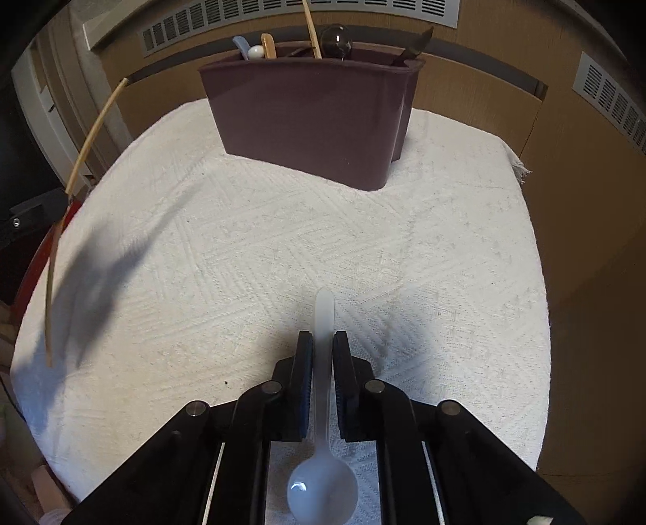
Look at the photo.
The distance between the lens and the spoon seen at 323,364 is 4.6 inches.
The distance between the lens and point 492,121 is 9.9 inches.
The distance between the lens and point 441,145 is 9.2 inches.
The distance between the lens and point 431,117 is 10.7 inches.
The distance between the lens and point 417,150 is 8.8 inches.
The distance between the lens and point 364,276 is 6.0 inches.
